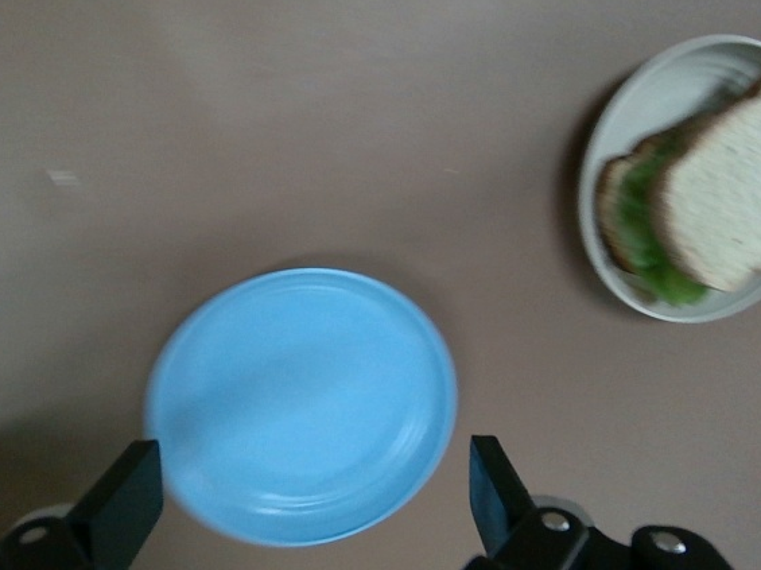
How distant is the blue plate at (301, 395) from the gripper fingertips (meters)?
0.196 meters
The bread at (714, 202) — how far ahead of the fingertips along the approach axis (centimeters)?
18.0 centimeters
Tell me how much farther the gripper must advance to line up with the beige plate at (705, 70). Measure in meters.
0.214 meters
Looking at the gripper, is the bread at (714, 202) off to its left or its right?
right
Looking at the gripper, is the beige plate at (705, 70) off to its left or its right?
right
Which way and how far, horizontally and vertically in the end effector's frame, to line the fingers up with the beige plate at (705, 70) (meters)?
0.257 meters to the right, 0.171 meters up
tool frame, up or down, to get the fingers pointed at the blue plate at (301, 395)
down
